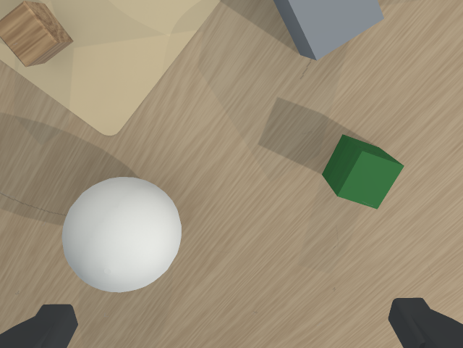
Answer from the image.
Query: The gripper needs to line up with the block at (33, 33); what side-to-side move does that take?
Result: 0.096 m left
Query: The gripper needs to line up with the ball at (121, 234); what side-to-side move does that take?
Result: 0.055 m left
Query: The gripper needs to line up with the point at (324, 1); what side-to-side move does that take?
Result: 0.042 m right
Query: The gripper needs to line up with the block at (361, 172); what side-to-side move does that take?
Result: 0.075 m right
Query: The gripper needs to line up with the point at (296, 232); what side-to-side move does that take?
Result: 0.048 m right
Query: The gripper needs to line up with the point at (179, 188); what side-to-side move does that take?
Result: 0.035 m left
